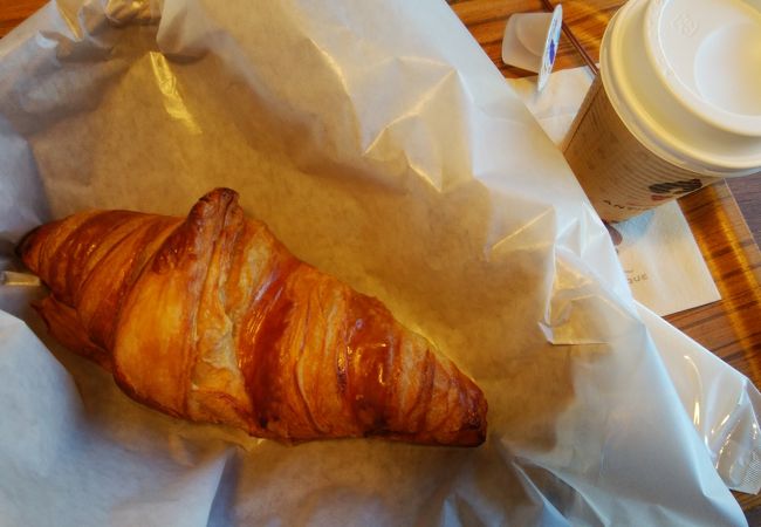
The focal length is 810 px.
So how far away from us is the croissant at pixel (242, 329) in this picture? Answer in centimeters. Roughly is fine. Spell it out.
twenty-seven centimetres
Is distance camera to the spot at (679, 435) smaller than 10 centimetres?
no
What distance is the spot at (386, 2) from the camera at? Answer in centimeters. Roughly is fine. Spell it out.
twenty-seven centimetres
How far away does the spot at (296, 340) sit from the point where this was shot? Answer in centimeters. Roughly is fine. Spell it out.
twenty-seven centimetres
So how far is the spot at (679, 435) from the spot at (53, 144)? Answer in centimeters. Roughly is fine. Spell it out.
twenty-four centimetres
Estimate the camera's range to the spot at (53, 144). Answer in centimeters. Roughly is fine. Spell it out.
thirty centimetres
